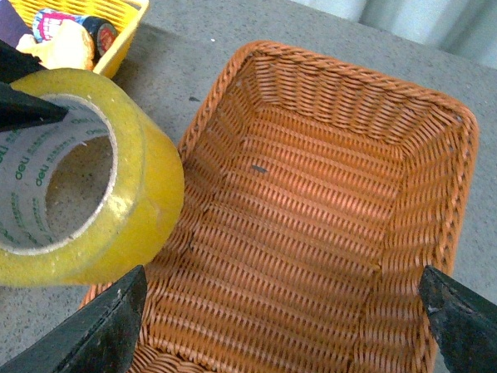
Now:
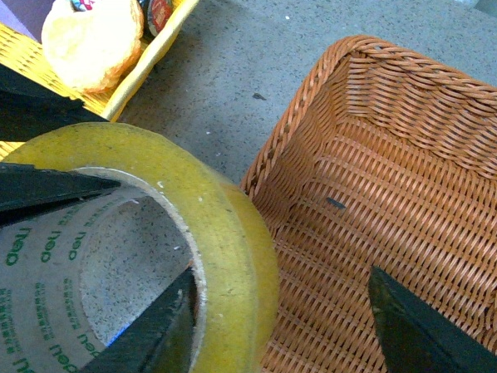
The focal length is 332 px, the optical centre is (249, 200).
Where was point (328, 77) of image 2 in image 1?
[238, 72]
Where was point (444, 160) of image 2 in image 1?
[341, 129]
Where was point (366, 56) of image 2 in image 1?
[266, 54]
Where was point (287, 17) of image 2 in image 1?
[212, 40]
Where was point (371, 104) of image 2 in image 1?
[279, 92]
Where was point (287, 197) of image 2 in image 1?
[218, 166]
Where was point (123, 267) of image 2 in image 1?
hidden
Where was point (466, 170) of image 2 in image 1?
[359, 134]
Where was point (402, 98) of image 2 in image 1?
[300, 84]
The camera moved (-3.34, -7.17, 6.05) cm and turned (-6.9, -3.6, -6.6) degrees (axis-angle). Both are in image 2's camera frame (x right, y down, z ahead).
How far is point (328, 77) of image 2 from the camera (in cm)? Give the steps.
In image 1: (238, 72)
Lens distortion: small
Without the rotation = (238, 72) rotated by (6.9, 3.6, 6.6) degrees = (277, 24)
Disparity in y = 24 - 77 = -53 px
Pixels from centre = 24 - 200 = -176 px
Depth = (focal length * move down - pixels from centre * move ahead) / disparity = (332 * (-7.17) - (-176) * 6.05) / (-53) = (-2380.44 - (-1064.8)) / (-53) = -1315.64 / (-53) = 24.8 cm
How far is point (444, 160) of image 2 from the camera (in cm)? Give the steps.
In image 1: (341, 129)
Lens distortion: small
Without the rotation = (341, 129) rotated by (6.9, 3.6, 6.6) degrees = (378, 97)
Disparity in x = 378 - 444 = -66 px
Pixels from centre = 378 - 249 = 129 px
Depth = (focal length * move right - pixels from centre * move ahead) / disparity = (332 * (-3.34) - 129 * 6.05) / (-66) = (-1108.88 - 780.45) / (-66) = -1889.33 / (-66) = 28.6 cm
